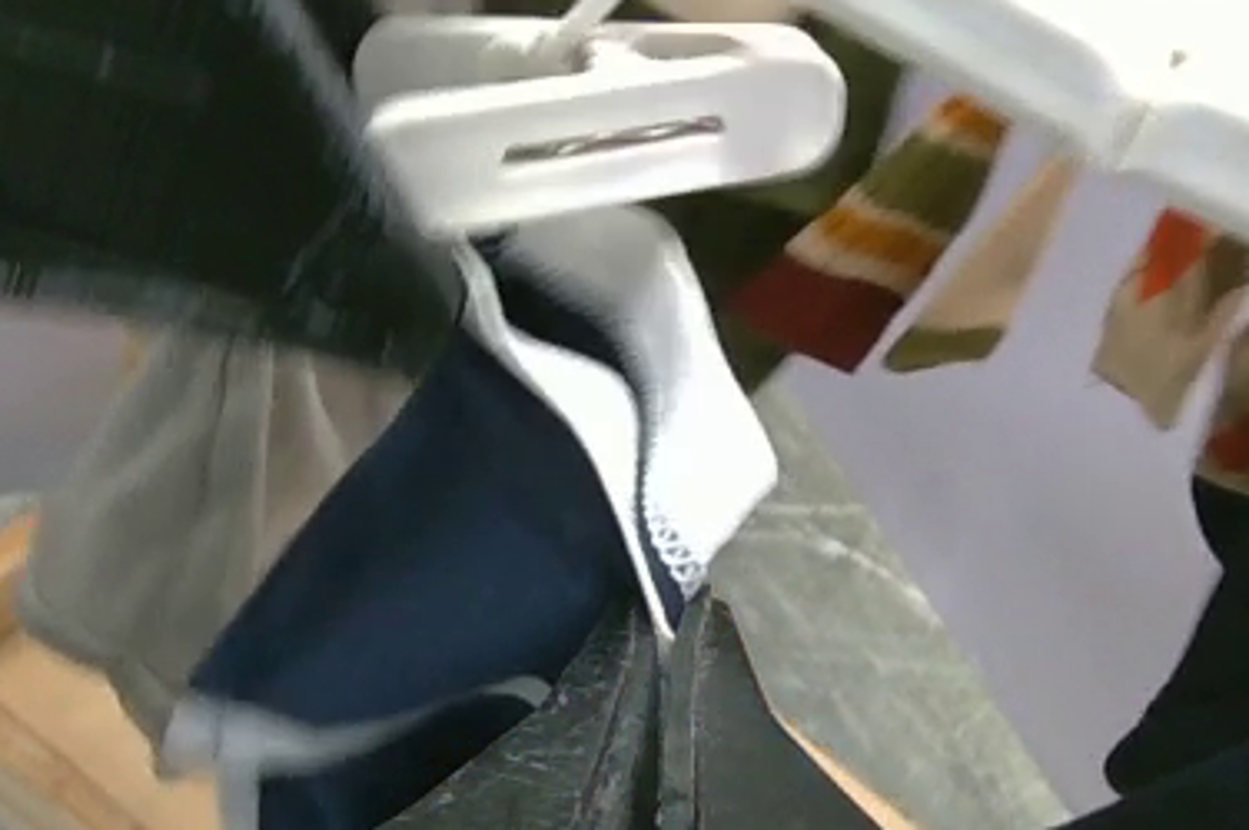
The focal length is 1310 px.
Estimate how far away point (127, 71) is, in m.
0.117
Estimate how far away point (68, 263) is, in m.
0.124
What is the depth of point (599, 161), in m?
0.139
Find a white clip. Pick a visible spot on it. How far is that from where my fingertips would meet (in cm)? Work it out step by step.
Where the fingertips would meet: pixel (670, 630), depth ≈ 14.9 cm
White clip: pixel (486, 141), depth ≈ 13.4 cm
Forward = object depth − fingertip depth = 13.4 − 14.9 = -1.5 cm
Right of the fingertips ≈ -1.8 cm
Down from the fingertips ≈ -5.2 cm
Total distance = √(forward² + right² + down²) = √((-1.5)² + (-1.8)² + (-5.2)²) = 5.7 cm
